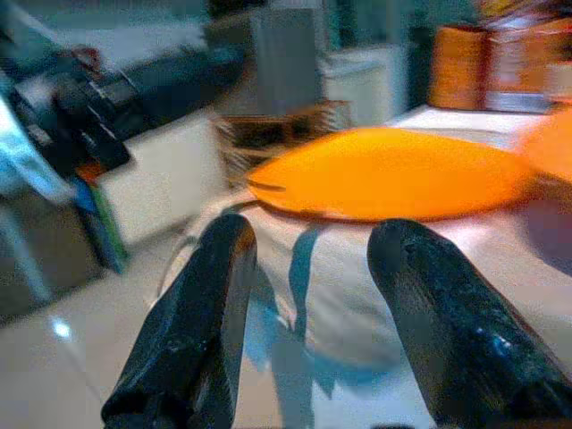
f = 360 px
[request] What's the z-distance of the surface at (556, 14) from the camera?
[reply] From the lens, the surface at (556, 14) is about 451 mm away.
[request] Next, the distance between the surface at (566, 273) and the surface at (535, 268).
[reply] The distance of the surface at (566, 273) from the surface at (535, 268) is about 12 mm.
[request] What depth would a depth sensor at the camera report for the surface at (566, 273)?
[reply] From the viewpoint of this photo, the surface at (566, 273) is 181 mm away.
